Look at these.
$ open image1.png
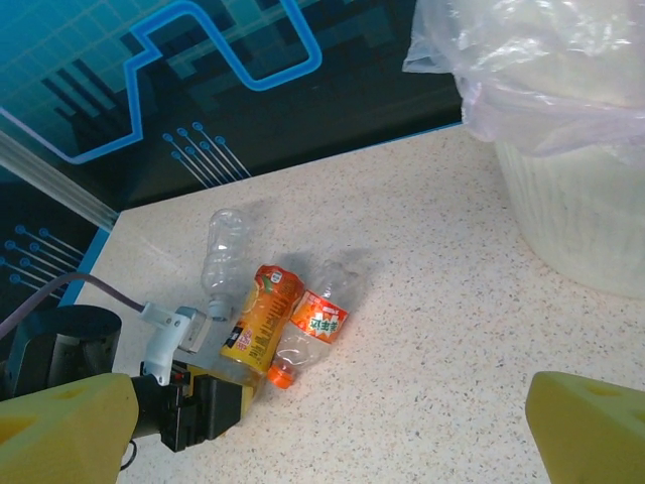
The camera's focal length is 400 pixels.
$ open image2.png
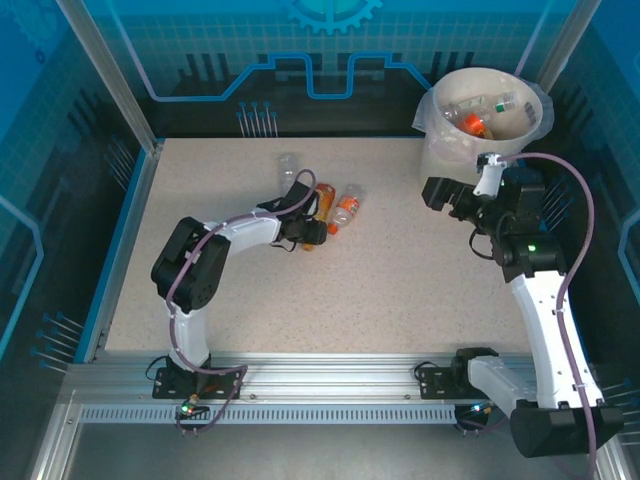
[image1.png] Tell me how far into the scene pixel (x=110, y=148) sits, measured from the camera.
29.6 inches.
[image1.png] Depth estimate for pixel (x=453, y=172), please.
20.5 inches.
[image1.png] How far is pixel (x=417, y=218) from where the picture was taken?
20.0 inches.
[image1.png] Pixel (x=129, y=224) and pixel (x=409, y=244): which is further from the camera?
Pixel (x=129, y=224).
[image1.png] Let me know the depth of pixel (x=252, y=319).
18.4 inches.
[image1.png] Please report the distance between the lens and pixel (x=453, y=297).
16.9 inches.
